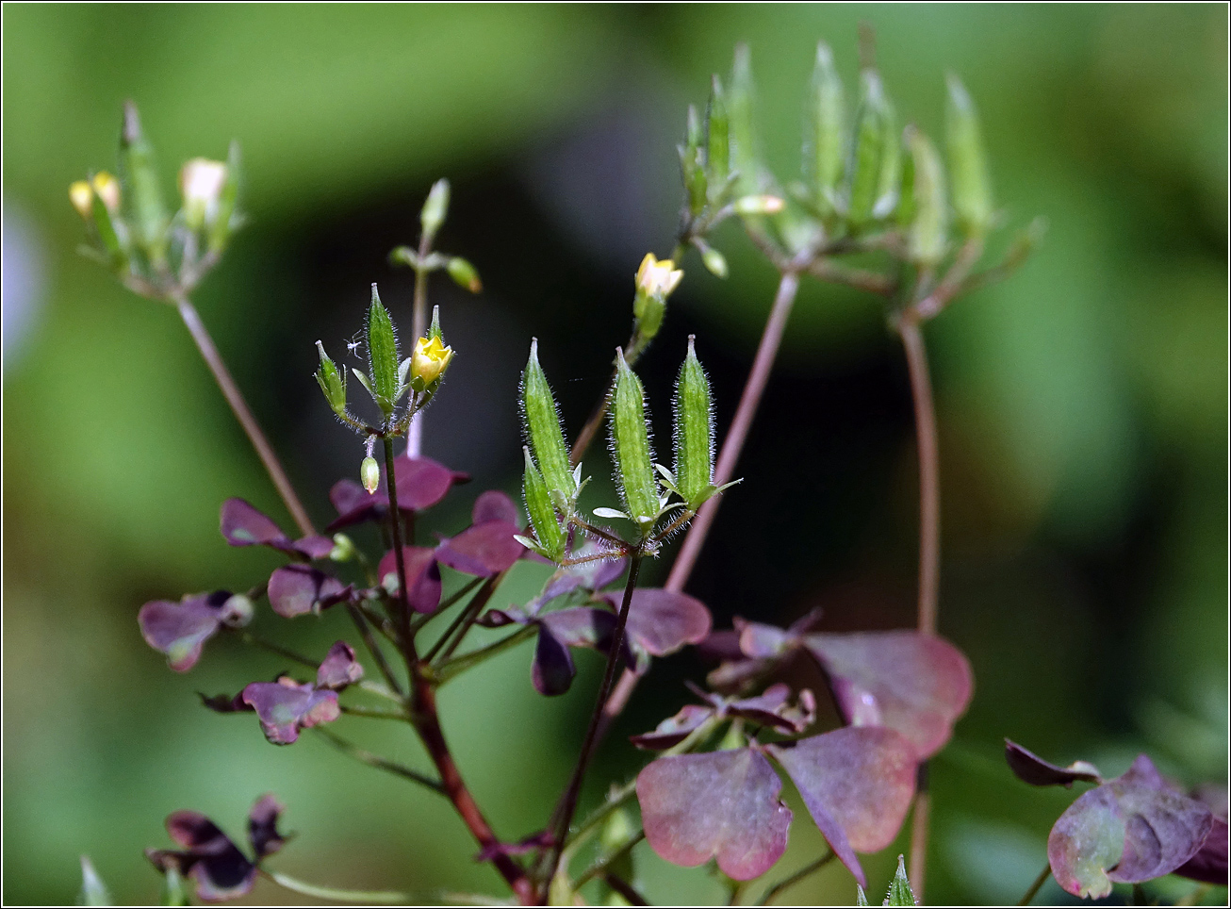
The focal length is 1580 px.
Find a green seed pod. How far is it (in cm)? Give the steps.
Location: (632, 446)
Endpoints: (618, 349), (643, 530)
Span in pixels = √((643 - 618)² + (530 - 349)²) = 183 px
Real span ≈ 1.1 cm
Depth = focal length × real span / span in pixels = 1580 × 1.1 / 183 = 9.5 cm
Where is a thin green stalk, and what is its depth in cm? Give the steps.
Location: (242, 410)
Endpoints: (176, 292), (309, 534)
Span in pixels = √((309 - 176)² + (534 - 292)²) = 276 px
Real span ≈ 2.2 cm
Depth = focal length × real span / span in pixels = 1580 × 2.2 / 276 = 12.6 cm
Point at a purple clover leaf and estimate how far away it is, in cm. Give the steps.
Location: (1129, 832)
Endpoints: (1010, 765), (1225, 849)
Span in pixels = √((1225 - 1010)² + (849 - 765)²) = 231 px
Real span ≈ 1.5 cm
Depth = focal length × real span / span in pixels = 1580 × 1.5 / 231 = 10.3 cm
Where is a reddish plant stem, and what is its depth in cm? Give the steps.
Location: (719, 471)
Endpoints: (600, 736), (796, 274)
Span in pixels = √((796 - 600)² + (736 - 274)²) = 502 px
Real span ≈ 4.0 cm
Depth = focal length × real span / span in pixels = 1580 × 4.0 / 502 = 12.6 cm
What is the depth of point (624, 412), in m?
0.10
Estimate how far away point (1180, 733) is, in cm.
15.8
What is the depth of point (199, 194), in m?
0.14
